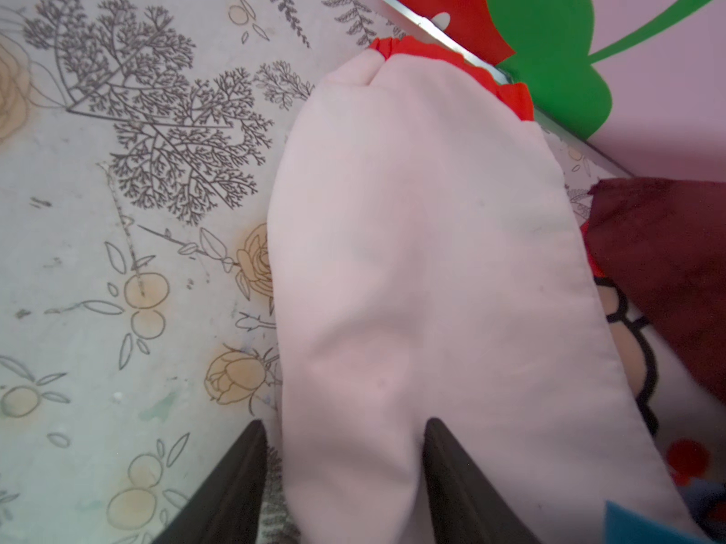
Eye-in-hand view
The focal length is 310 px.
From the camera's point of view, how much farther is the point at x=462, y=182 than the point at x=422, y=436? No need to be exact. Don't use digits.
Two centimetres
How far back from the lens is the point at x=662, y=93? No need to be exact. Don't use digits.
Sixteen centimetres
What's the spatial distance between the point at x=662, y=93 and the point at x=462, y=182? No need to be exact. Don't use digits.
Fourteen centimetres
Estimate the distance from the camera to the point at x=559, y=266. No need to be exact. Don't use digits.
Twelve centimetres
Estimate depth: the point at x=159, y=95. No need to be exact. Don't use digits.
Ten centimetres
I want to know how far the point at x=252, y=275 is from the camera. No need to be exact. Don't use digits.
Eleven centimetres
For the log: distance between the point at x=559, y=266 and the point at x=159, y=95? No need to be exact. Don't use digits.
Sixteen centimetres
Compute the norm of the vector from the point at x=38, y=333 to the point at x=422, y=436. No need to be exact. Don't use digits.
Twelve centimetres
